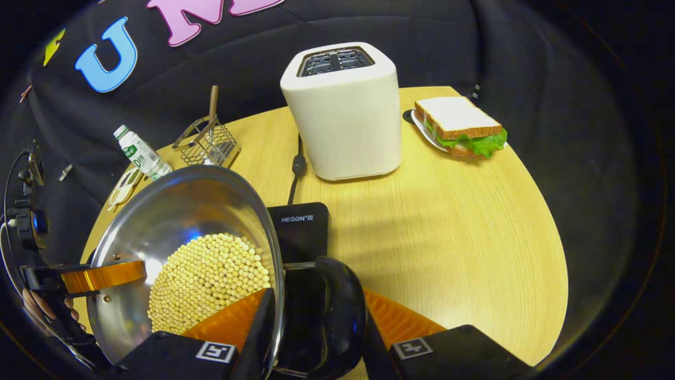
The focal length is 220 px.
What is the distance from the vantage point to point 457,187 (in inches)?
10.32

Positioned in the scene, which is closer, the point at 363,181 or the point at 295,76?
the point at 295,76

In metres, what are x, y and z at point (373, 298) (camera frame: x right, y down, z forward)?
(0.023, 0.071, 0.113)

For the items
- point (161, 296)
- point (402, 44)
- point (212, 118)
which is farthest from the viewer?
point (402, 44)

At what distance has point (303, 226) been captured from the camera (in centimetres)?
21.4

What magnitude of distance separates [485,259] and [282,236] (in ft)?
0.742

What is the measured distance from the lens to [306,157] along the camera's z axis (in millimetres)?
370

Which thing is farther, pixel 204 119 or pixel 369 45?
pixel 204 119

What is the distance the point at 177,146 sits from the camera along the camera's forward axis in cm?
33.3

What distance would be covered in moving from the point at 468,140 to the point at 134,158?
2.157 ft

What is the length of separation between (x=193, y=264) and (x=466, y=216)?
1.051 ft

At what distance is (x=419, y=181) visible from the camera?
0.928ft

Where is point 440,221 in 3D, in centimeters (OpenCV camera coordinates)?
(12.3, 4.1, 23.7)

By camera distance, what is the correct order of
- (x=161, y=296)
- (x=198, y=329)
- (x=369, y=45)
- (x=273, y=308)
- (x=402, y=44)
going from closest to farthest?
(x=198, y=329) → (x=273, y=308) → (x=161, y=296) → (x=369, y=45) → (x=402, y=44)

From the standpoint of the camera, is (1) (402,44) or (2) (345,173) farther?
(1) (402,44)

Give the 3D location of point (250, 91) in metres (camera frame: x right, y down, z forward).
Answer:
(-0.270, -0.367, 0.602)

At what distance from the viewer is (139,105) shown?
0.501m

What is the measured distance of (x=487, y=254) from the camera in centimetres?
19.6

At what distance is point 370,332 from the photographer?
0.080m

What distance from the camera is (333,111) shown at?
0.681 ft

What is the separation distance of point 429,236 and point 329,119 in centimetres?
18.2

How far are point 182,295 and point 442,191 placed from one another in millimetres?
333

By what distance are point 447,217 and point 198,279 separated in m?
0.288
